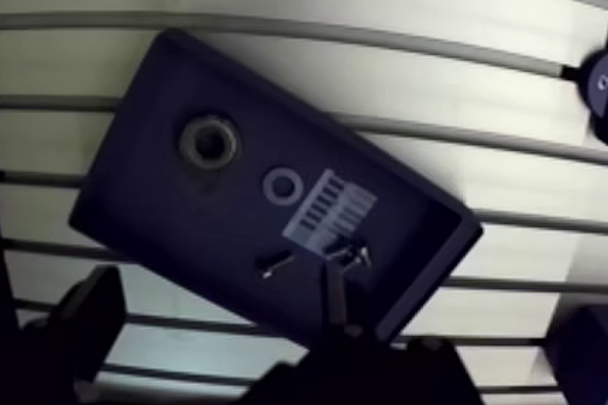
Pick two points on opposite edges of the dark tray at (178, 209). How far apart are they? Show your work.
Physical span ≈ 20.9 cm
Opposite edges: (114, 121), (427, 300)
Span in pixels = √((427 − 114)² + (300 − 121)²) = 361 px
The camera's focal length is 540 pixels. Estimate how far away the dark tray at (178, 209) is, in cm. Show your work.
Distance from the camera = focal length × physical span / span in pixels = 540 × 20.9 / 361 = 31.3 cm
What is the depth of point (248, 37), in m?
0.28
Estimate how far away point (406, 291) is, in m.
0.32
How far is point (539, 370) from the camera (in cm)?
39.8
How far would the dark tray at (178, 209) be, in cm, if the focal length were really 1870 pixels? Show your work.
Distance from the camera = focal length × physical span / span in pixels = 1870 × 20.9 / 361 = 108.3 cm
